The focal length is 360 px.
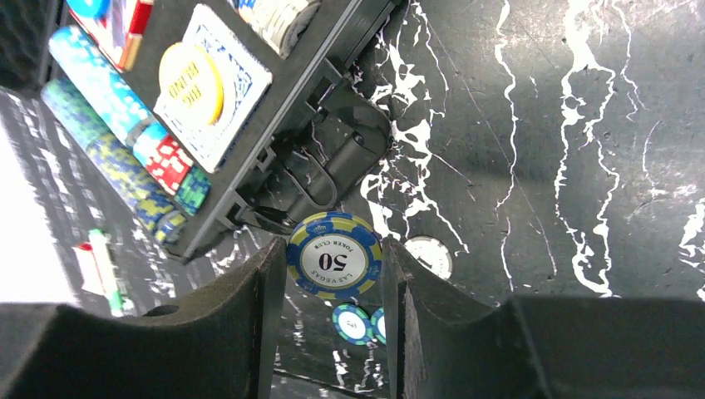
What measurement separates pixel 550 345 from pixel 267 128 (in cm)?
22.3

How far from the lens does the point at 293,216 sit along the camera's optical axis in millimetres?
282

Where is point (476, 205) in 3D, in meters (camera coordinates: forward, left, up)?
(0.239, -0.082, -0.002)

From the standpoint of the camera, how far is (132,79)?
0.277m

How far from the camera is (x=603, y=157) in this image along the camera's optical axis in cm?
19.8

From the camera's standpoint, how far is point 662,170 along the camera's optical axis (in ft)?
0.617

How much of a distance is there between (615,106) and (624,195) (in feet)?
0.163

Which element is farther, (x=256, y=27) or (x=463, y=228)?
(x=463, y=228)

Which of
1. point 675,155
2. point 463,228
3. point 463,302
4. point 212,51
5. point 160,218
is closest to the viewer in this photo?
point 463,302

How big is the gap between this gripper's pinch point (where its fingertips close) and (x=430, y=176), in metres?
0.121

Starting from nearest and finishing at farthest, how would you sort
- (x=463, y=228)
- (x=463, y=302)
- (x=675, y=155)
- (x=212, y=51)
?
(x=463, y=302) < (x=675, y=155) < (x=212, y=51) < (x=463, y=228)

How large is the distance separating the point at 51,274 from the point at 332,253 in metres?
0.674

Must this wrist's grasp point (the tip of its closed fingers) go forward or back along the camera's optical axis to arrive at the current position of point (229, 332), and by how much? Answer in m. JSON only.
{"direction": "back", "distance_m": 0.088}

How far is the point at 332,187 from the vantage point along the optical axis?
0.833 ft

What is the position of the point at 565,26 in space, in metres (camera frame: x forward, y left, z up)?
(0.188, -0.112, 0.093)

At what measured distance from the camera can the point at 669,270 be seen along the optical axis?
200mm

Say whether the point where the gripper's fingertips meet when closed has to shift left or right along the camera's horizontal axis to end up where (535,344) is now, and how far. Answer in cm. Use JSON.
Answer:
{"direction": "right", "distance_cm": 2.4}

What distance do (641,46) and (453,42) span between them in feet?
0.305

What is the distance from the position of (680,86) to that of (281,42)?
202 mm

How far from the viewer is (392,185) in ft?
0.860

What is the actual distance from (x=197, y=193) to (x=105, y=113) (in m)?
0.098

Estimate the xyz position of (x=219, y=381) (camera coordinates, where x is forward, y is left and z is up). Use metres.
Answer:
(0.061, 0.023, -0.030)

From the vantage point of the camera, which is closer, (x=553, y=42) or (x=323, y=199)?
(x=553, y=42)

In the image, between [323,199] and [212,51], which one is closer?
[212,51]

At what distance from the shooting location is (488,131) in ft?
0.726

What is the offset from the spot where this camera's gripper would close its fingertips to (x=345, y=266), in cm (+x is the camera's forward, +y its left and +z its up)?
(0.1, -0.5, -0.9)

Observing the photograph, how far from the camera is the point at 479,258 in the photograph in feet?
0.818
